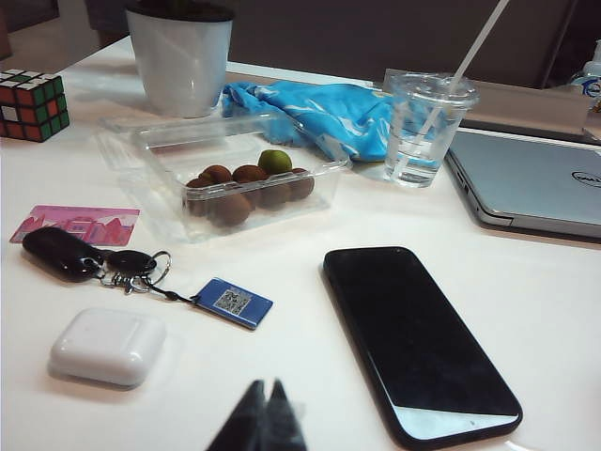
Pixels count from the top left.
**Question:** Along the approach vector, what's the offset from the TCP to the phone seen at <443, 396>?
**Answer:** 107mm

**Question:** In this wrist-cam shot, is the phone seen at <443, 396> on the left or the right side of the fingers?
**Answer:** right

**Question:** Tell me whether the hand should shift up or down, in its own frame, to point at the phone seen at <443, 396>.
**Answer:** down

